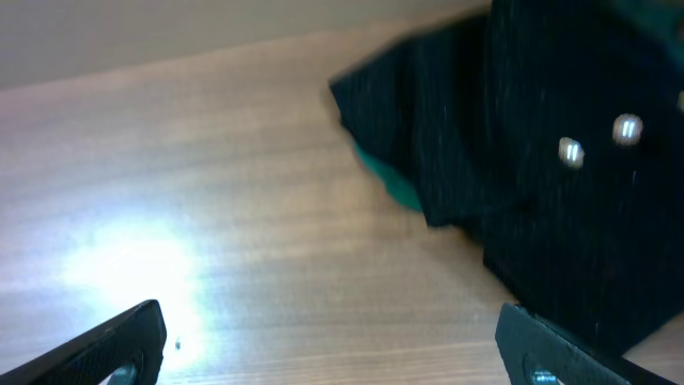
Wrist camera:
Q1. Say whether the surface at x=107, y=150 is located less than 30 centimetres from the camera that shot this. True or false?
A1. False

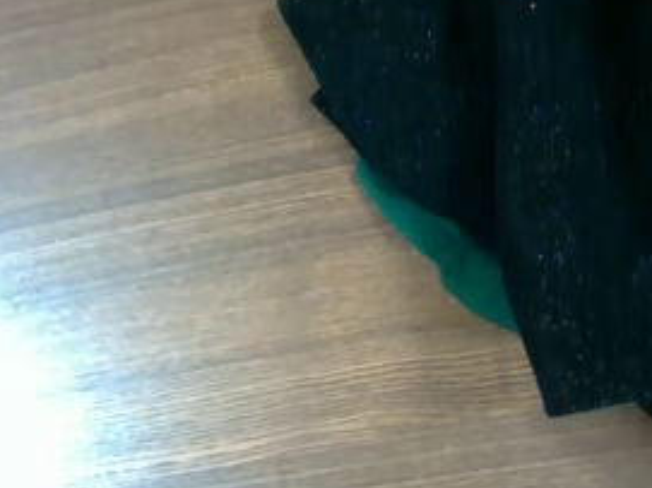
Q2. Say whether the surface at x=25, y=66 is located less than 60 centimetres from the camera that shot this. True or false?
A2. True

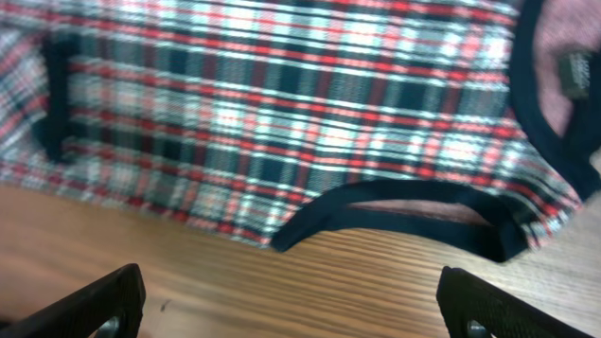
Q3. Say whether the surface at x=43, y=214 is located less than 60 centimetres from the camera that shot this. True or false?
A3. True

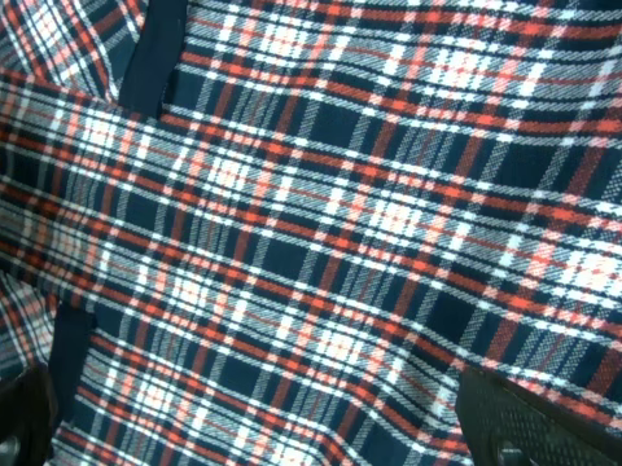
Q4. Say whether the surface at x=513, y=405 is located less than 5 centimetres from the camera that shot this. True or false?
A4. False

